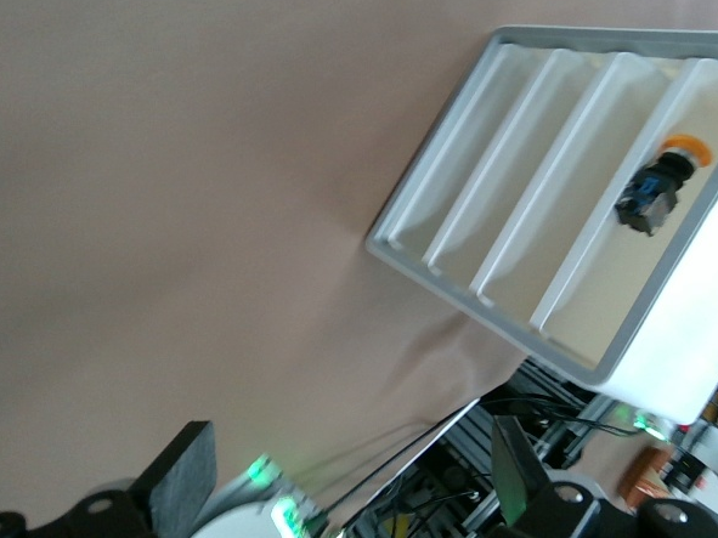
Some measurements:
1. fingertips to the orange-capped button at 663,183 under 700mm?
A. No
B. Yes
B
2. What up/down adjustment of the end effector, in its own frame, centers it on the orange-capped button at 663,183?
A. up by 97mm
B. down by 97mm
A
